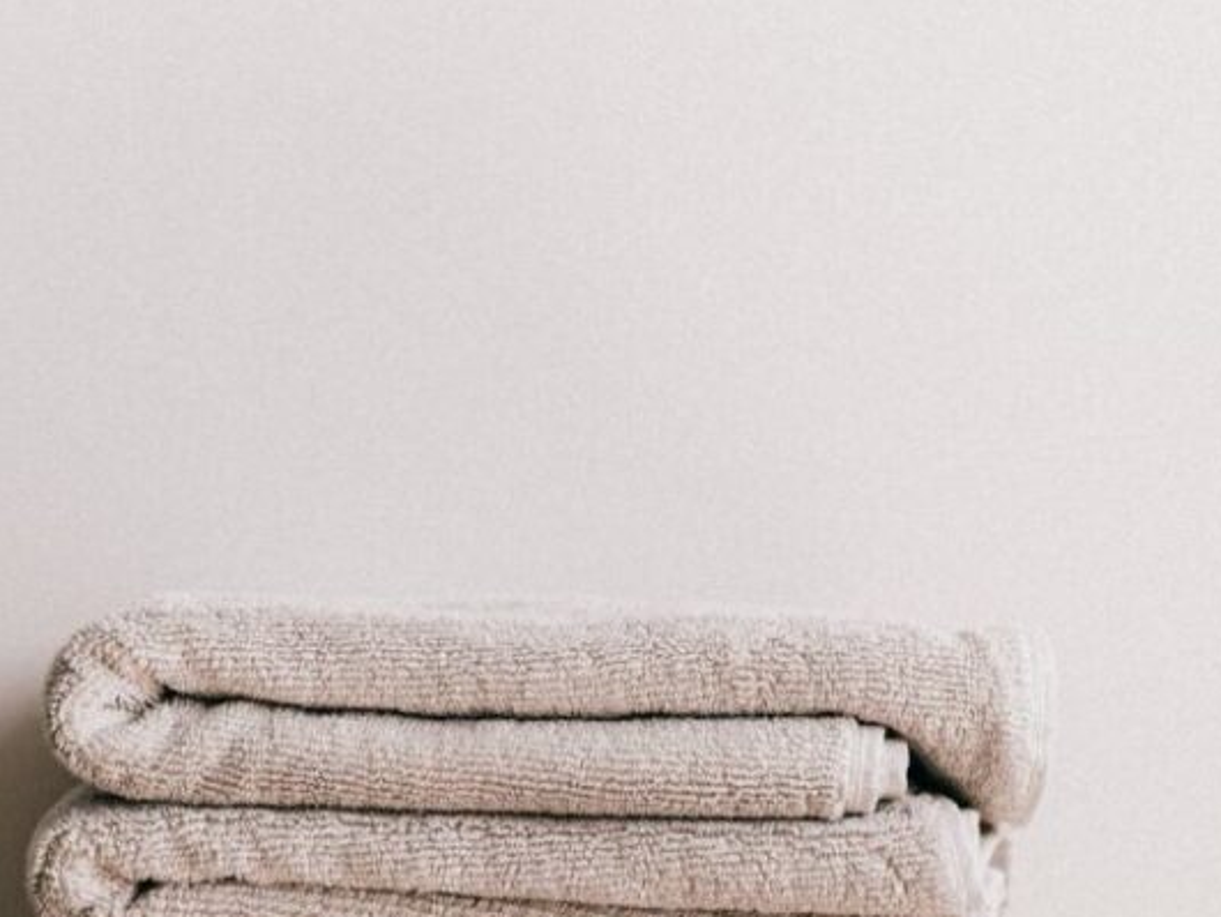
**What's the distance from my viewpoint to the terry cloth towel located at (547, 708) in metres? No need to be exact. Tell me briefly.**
The terry cloth towel located at (547, 708) has a depth from the camera of 0.90 m.

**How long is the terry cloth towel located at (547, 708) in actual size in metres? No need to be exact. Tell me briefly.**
In real life, the terry cloth towel located at (547, 708) is about 0.30 m long.

